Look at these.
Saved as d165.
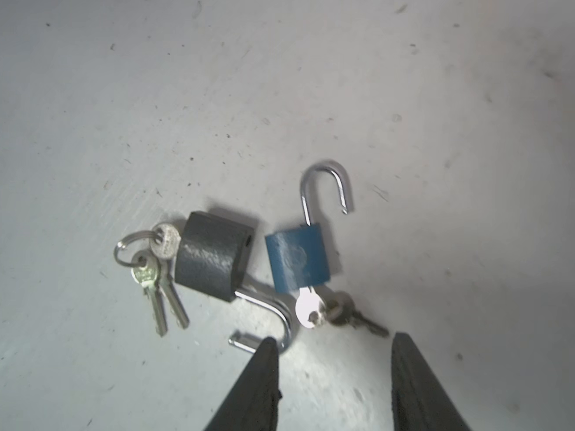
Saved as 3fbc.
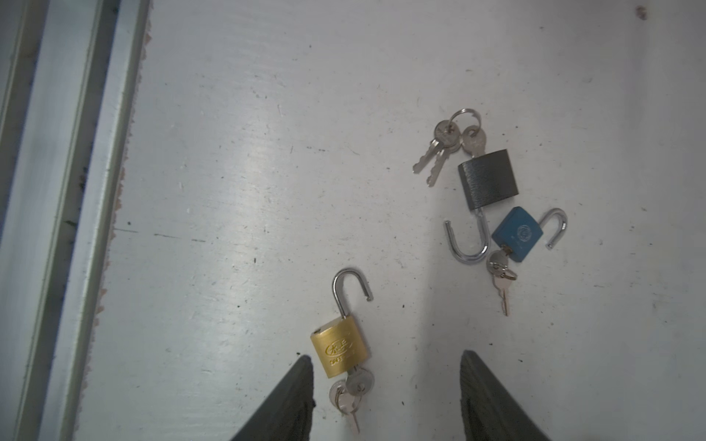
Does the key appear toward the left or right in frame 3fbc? right
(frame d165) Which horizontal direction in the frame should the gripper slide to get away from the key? right
